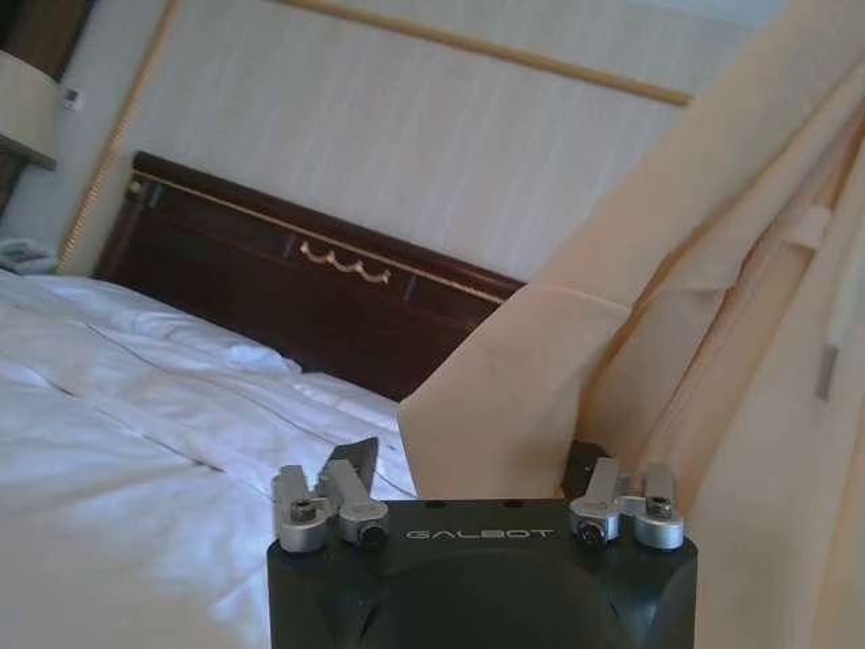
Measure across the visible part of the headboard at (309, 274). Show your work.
True span ≈ 51.4 cm
Edge pixels: (282, 353), (329, 217)
Apparent span = sqrt((329 - 282)^2 + (353 - 217)^2) = 144 px
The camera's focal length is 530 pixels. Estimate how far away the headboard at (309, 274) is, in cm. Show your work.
Depth = focal length * true span / apparent span = 530 * 51.4 / 144 = 189.2 cm
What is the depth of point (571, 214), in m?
1.824
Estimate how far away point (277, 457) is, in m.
0.762
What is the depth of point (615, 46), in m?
1.872
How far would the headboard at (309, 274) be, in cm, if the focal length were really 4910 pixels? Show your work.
Depth = focal length * true span / apparent span = 4910 * 51.4 / 144 = 1752.6 cm
